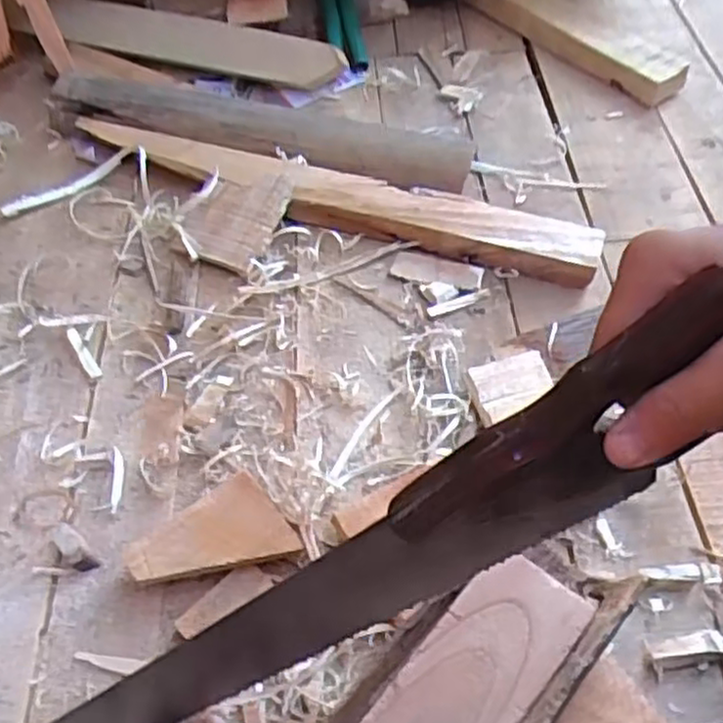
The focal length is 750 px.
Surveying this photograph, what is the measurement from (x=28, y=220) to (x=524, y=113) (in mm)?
514

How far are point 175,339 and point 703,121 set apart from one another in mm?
583

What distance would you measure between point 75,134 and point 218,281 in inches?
10.35

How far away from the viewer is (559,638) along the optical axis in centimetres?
37.7

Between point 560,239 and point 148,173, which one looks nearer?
point 560,239

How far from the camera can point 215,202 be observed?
679mm

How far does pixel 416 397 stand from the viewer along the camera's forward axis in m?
0.56

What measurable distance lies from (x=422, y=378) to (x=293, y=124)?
0.33m

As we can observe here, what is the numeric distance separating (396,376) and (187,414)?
16.1 centimetres

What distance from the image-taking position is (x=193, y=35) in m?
0.81

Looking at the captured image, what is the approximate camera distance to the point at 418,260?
0.65m

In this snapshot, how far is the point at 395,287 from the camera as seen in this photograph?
2.092 feet

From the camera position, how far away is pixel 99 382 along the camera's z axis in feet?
1.90

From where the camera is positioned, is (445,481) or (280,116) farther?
(280,116)

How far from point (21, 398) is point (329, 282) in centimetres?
26.3

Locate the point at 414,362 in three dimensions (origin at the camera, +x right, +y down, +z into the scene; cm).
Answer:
(4.2, 0.1, 58.3)

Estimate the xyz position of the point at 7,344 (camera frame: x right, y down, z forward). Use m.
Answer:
(-0.287, -0.014, 0.605)

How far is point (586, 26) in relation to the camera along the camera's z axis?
2.790ft

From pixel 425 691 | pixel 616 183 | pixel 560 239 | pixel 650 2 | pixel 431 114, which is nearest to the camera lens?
pixel 425 691

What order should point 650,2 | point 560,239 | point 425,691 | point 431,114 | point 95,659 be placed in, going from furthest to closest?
point 650,2 > point 431,114 > point 560,239 > point 95,659 > point 425,691

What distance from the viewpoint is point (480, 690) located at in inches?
14.42

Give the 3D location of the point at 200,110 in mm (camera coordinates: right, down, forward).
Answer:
(-162, -253, 752)

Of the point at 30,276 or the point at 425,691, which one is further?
the point at 30,276
